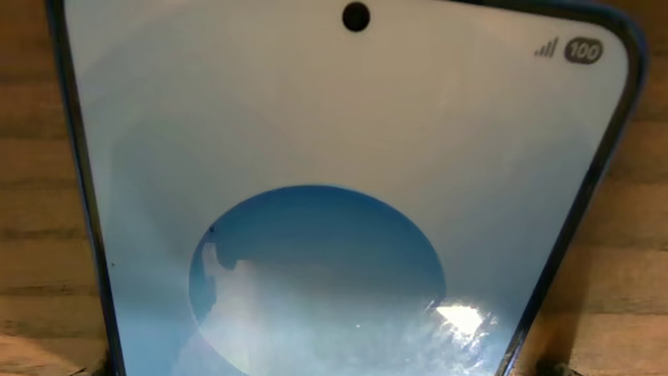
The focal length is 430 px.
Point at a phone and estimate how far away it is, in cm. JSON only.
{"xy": [342, 151], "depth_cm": 6.0}
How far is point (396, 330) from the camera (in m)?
0.079
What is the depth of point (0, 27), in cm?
6.0
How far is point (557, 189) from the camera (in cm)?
6.3
